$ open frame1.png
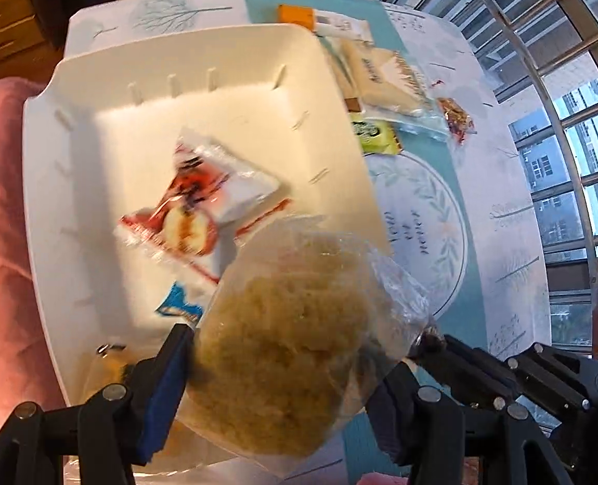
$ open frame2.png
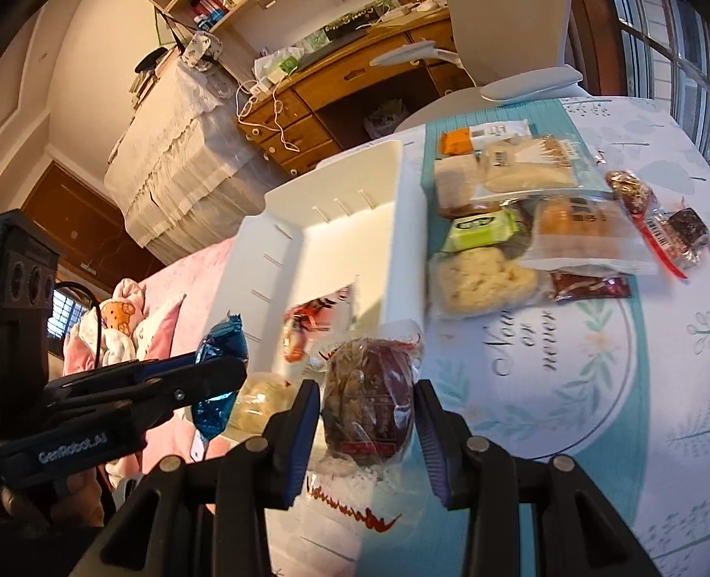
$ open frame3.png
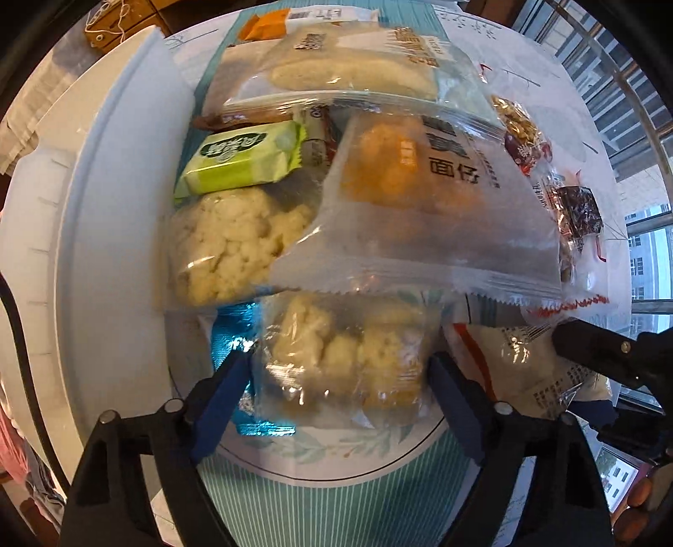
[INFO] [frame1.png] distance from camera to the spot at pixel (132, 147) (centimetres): 24.9
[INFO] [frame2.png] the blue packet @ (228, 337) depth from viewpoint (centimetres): 14.3
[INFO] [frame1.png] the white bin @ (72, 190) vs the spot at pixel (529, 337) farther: spot at pixel (529, 337)
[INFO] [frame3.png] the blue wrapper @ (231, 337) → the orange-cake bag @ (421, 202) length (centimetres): 10.7
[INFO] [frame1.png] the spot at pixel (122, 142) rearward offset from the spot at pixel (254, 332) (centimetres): 15.9
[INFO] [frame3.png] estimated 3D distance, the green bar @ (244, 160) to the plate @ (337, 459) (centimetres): 18.4
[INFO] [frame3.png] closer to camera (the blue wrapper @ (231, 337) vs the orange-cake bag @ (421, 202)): orange-cake bag
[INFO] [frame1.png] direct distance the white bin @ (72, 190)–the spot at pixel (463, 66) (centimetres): 55.8
